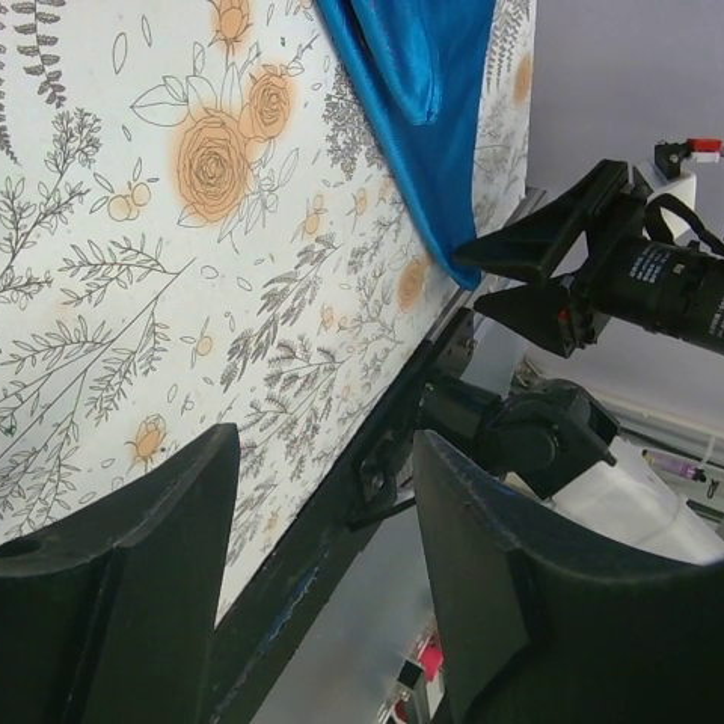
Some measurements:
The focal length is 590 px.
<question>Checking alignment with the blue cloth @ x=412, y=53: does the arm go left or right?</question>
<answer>right</answer>
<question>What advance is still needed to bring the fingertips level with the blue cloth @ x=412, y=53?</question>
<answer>approx. 22.7 cm</answer>
